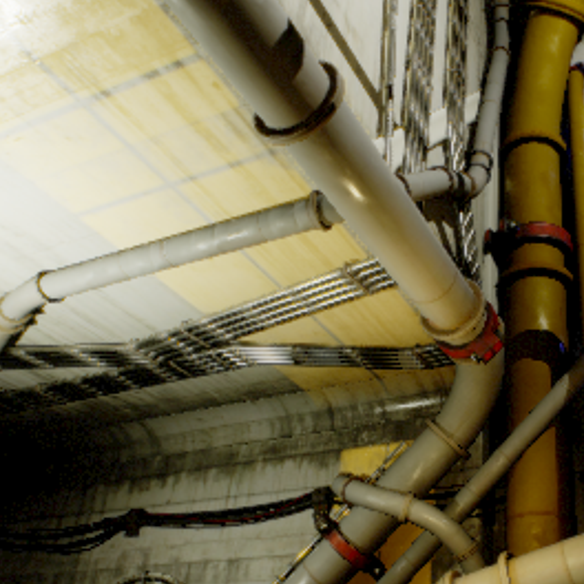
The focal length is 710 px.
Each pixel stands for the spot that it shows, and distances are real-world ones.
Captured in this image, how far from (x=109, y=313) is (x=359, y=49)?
374cm

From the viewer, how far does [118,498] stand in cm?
1055

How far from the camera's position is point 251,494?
30.2 feet

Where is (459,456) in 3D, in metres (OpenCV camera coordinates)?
(1.78, 1.76, 7.23)

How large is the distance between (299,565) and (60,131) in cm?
510

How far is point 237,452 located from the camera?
9.73 metres

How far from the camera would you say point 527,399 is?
7.35m

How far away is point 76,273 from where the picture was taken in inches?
284

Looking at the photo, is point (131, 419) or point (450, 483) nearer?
point (450, 483)

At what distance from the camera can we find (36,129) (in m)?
6.02

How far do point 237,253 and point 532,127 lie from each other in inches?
195

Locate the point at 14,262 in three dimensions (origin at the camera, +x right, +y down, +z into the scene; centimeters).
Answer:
(-251, -20, 759)

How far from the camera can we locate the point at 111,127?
585cm

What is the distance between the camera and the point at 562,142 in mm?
9410

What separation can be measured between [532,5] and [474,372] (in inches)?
230

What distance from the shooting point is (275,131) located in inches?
188

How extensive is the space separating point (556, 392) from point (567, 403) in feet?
0.57

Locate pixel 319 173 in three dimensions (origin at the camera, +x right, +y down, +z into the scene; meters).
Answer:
(0.23, -0.77, 5.00)

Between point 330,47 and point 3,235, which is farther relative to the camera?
point 3,235

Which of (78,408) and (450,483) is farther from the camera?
(78,408)

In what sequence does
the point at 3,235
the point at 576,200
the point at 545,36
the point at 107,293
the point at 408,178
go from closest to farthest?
the point at 408,178
the point at 3,235
the point at 107,293
the point at 576,200
the point at 545,36

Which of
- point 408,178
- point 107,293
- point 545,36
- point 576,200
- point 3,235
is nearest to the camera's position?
point 408,178

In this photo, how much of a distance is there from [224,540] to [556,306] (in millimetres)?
5083
